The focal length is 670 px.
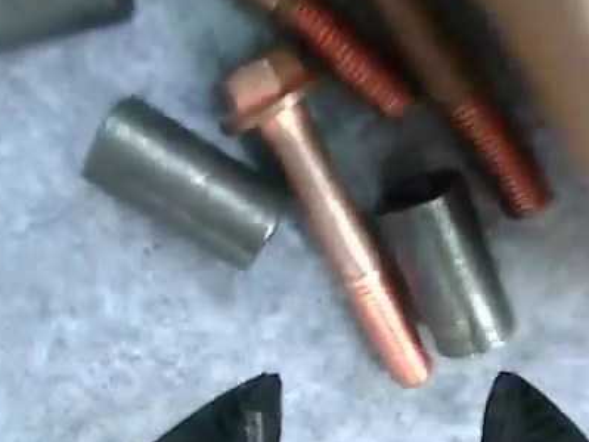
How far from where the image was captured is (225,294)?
145mm

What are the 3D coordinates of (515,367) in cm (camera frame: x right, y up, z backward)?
(5.2, -3.4, -15.2)

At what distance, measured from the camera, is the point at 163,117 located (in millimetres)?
135

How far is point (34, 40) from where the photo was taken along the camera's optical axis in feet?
0.43

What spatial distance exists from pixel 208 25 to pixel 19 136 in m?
0.04

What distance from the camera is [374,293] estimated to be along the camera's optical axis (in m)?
0.14

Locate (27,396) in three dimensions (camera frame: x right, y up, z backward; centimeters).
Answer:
(-5.8, -3.8, -15.0)

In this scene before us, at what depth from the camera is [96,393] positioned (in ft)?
0.49

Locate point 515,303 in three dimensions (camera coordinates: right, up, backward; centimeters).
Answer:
(5.0, -1.9, -14.8)

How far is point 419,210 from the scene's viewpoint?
0.14 metres

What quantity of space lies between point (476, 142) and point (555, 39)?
40 millimetres

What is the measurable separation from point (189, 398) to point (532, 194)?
0.09m

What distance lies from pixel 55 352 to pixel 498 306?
3.79 inches

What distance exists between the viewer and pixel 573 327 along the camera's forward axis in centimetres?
15.0

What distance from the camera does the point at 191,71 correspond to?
0.443 feet

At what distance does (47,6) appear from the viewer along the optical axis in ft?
0.43

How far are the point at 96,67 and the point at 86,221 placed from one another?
0.100 feet

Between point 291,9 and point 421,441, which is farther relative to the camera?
point 421,441

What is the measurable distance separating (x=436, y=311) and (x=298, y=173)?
0.139 feet
